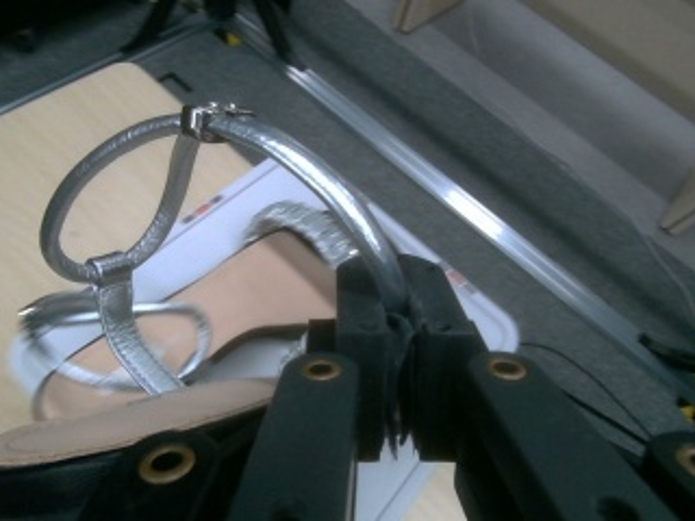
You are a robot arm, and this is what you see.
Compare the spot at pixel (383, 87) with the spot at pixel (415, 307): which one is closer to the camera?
spot at pixel (415, 307)
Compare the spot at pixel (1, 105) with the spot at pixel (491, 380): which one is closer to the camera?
spot at pixel (491, 380)
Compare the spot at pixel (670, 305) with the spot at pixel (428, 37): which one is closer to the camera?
spot at pixel (670, 305)
